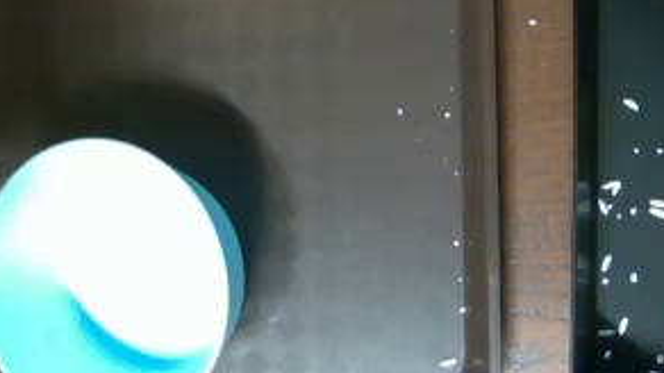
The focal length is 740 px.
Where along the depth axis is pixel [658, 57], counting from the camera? 0.277 meters.
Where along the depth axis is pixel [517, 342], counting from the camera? 0.295 meters.
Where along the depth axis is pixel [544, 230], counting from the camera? 0.291 meters.
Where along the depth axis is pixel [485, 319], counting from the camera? 0.295 meters.
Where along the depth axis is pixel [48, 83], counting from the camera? 0.351 meters.
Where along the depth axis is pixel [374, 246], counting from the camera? 0.309 meters.
